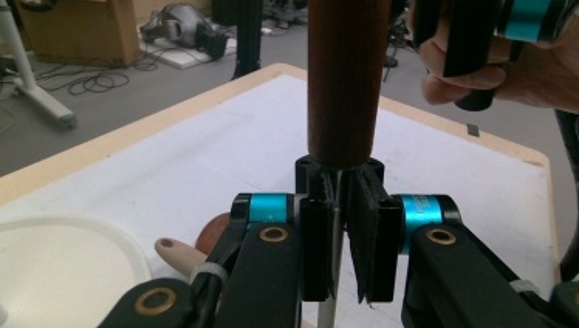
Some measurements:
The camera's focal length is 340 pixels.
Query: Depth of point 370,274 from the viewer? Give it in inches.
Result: Estimated at 3.1 in.
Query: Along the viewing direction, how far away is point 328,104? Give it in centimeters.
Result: Somewhere near 8.0 cm.
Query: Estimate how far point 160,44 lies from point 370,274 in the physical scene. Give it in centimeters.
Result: About 274.5 cm.
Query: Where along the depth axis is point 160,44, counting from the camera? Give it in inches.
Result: It's roughly 97.9 in from the lens.
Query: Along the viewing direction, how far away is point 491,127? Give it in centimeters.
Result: Somewhere near 209.6 cm.
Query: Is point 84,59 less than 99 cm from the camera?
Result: no
